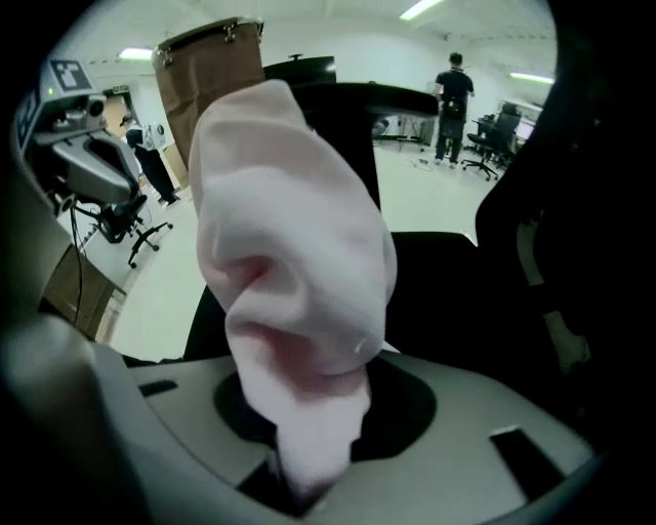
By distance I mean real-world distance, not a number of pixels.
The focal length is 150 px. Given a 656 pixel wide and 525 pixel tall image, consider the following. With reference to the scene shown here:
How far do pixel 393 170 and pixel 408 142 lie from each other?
7.597ft

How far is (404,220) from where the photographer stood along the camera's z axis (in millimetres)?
999

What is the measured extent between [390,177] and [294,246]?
1780mm

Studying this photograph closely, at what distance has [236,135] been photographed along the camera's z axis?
0.311 feet

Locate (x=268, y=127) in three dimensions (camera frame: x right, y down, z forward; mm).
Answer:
(-45, -103, 92)

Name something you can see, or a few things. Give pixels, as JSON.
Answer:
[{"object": "pink clothing", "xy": [297, 257]}]

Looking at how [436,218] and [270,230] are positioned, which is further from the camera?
[436,218]

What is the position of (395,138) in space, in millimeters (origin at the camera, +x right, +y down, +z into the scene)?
(1612, -2902, 2919)

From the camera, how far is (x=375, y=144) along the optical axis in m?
2.527

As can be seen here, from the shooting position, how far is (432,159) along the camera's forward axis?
6.251 ft

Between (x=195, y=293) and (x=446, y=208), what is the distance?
6.379 feet

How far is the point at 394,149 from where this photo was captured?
7.551 ft

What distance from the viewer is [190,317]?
69.8cm

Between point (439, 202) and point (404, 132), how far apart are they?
3.151 metres

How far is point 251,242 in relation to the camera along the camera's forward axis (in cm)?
9.7

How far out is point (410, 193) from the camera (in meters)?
1.237

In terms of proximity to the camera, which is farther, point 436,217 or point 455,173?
point 455,173
